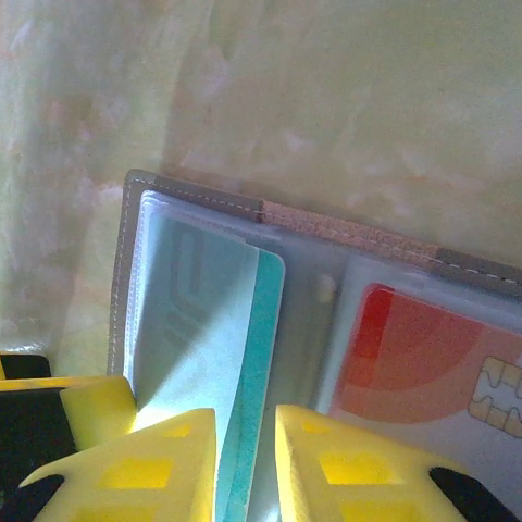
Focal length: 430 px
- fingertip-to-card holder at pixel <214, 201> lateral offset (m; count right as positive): -0.009
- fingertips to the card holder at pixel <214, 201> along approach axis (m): 0.052
